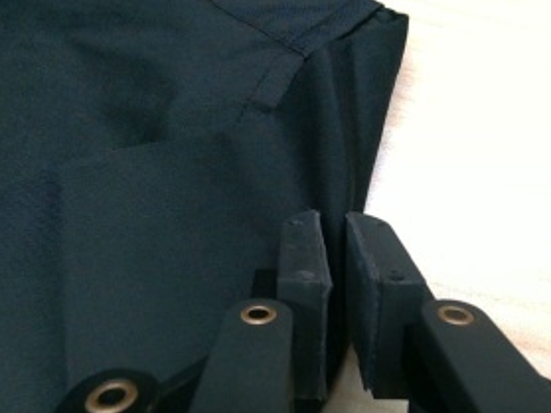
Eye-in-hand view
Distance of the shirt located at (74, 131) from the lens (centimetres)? The depth is 14.0 centimetres.
